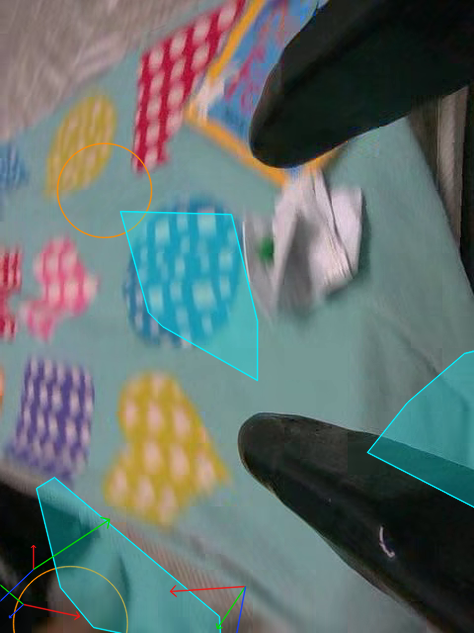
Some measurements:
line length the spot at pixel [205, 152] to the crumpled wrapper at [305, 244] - 14.8 cm.
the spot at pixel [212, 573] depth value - 29.3 cm.
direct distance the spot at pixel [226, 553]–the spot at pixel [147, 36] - 51.7 cm.
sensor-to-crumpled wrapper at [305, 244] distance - 25.5 cm.
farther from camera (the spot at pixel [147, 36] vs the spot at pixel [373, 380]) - The spot at pixel [147, 36].
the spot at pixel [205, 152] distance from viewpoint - 34.4 cm.
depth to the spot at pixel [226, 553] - 28.8 cm.
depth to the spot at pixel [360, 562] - 5.8 cm.
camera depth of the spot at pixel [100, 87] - 47.8 cm.
